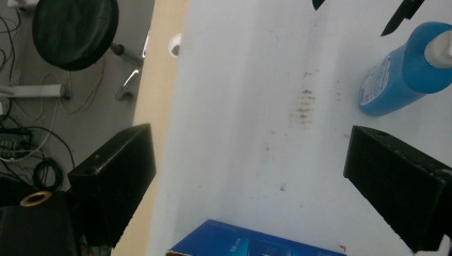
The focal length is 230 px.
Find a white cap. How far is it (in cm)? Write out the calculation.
Location: (438, 49)
Edge pixels: (438, 36), (438, 67)
Size in pixels = 67 − 36 = 31 px
Actual size ≈ 2.9 cm
Depth = focal length × actual size ÷ size in pixels = 230 × 2.9 ÷ 31 = 21.5 cm
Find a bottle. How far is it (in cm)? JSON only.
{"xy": [412, 75], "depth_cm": 24.4}
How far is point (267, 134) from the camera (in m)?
0.43
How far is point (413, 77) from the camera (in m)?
0.24
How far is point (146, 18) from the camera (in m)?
1.25
